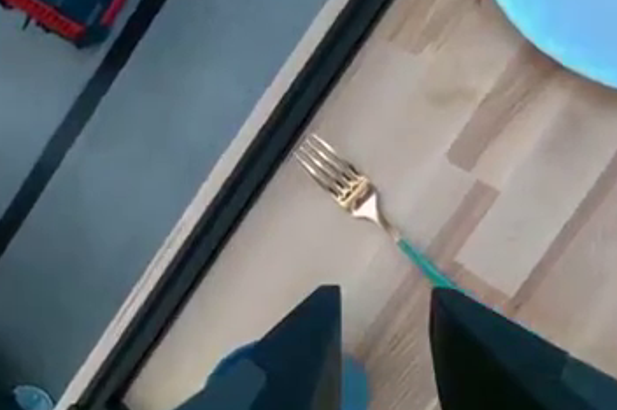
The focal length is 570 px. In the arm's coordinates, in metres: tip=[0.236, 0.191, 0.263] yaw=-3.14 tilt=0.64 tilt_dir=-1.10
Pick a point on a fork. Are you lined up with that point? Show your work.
Fork: at (379, 219)
Spot straight below the gripper: (496, 334)
Gap right in the picture ≈ -0.072 m
Gap up in the picture ≈ 0.075 m
Picture right, in the arm's axes = (cos(yaw), sin(yaw)) = (cos(-3.14), sin(-3.14)) = (-1.000, -0.002)
Picture up, in the arm's axes = (-sin(yaw), cos(yaw)) = (0.002, -1.000)
Move = gap right * picture right + gap up * picture up = -0.072 * (-1.000, -0.002) + 0.075 * (0.002, -1.000) = (0.072, -0.075) m
New position = tip + move = (0.236, 0.191) + (0.072, -0.075) = (0.308, 0.116) m
Length of the move = sqrt(0.072^2 + (-0.075)^2) = 0.104 m
Lined up (within 0.02 m)? 0.104 >= 0.02, so no
